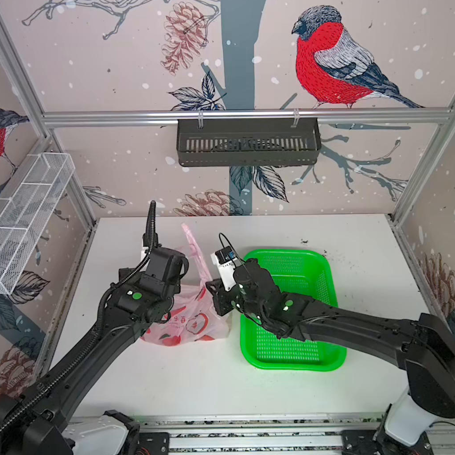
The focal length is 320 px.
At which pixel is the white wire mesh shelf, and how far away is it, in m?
(17, 221), 0.810 m
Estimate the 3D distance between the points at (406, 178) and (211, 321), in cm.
87.6
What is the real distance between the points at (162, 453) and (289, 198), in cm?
91.8
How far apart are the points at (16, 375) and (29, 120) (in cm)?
71.6
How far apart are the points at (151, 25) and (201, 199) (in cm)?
57.5
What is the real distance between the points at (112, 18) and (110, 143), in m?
0.355
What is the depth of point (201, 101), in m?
0.966
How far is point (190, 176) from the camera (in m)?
1.153
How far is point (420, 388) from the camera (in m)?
0.464
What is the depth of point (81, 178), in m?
1.152
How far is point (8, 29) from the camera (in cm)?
79.9
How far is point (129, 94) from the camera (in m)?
0.937
